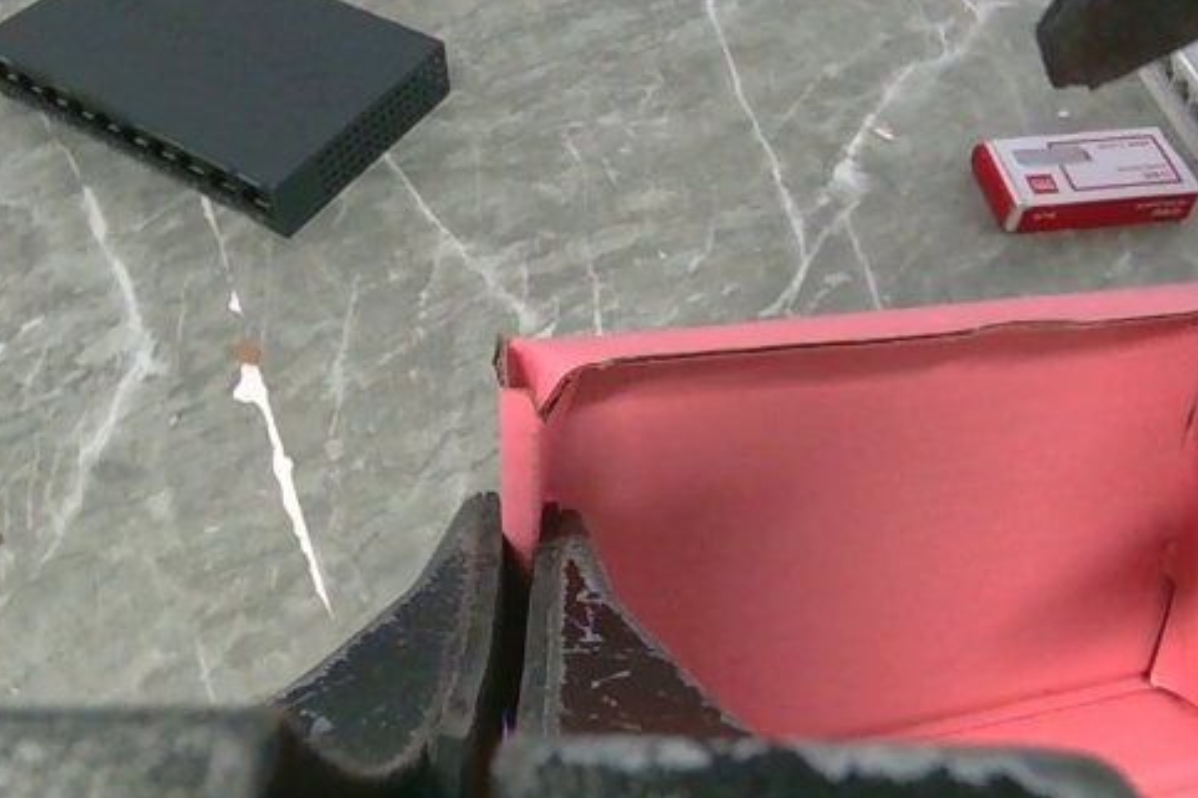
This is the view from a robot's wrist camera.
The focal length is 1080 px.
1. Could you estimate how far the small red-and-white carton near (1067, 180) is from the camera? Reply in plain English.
Along the camera's viewing axis, the small red-and-white carton near (1067, 180) is 39.2 cm out.
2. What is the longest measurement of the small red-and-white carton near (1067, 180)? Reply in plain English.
The longest side of the small red-and-white carton near (1067, 180) is approximately 7.8 cm.
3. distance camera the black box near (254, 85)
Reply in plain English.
The black box near (254, 85) appears at a camera distance of 40.5 cm.
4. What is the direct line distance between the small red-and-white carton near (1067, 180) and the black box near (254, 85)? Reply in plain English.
The segment joining the small red-and-white carton near (1067, 180) and the black box near (254, 85) has a length of 30.5 cm.
